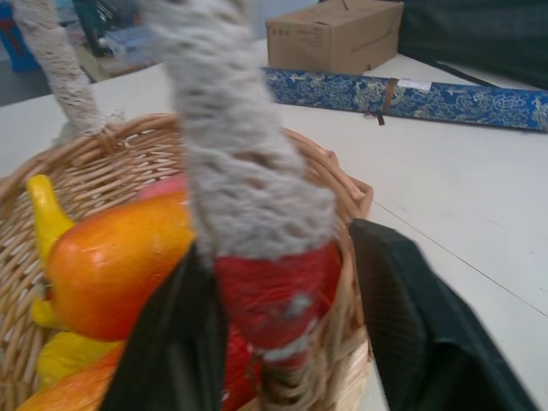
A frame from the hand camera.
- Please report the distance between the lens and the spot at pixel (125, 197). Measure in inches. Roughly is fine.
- It's 9 in away.
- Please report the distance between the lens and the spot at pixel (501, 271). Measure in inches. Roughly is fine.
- It's 9 in away.
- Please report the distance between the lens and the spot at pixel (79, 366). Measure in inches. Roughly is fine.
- It's 6 in away.
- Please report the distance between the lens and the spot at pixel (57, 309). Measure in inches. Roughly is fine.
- It's 5 in away.
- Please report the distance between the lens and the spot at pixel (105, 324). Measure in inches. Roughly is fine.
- It's 5 in away.
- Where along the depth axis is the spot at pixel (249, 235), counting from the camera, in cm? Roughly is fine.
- The spot at pixel (249, 235) sits about 6 cm away.
